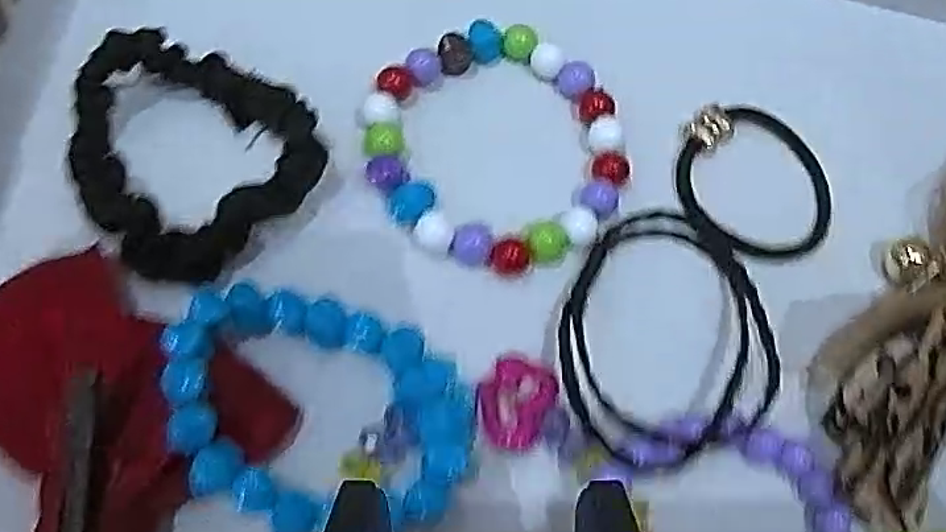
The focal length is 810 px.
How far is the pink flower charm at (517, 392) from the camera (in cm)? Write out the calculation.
True size ≈ 2.1 cm
Opposite edges: (493, 443), (534, 359)
Size in the image = √((534 - 493)² + (443 - 359)²) = 93 px
Distance from the camera = focal length · true size / size in the image = 810 · 2.1 / 93 = 18.3 cm
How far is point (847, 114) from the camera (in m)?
0.220
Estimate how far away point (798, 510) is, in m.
0.178
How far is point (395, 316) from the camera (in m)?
0.183
